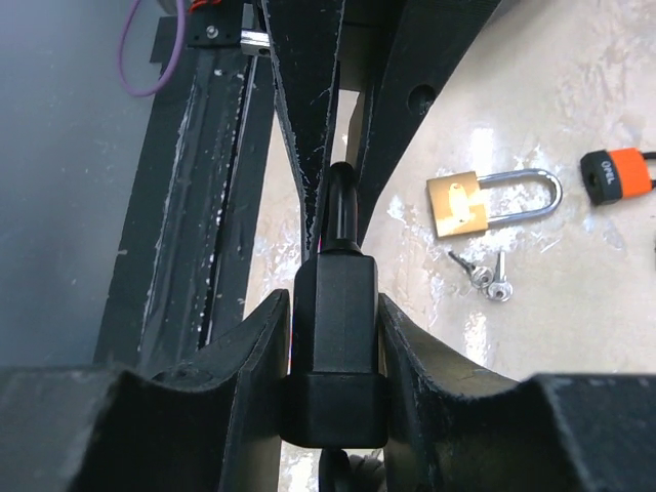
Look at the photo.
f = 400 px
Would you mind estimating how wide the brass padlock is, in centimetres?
approx. 4.9 cm
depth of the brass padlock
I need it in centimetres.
approx. 36.4 cm
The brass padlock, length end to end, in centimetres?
approx. 11.5 cm
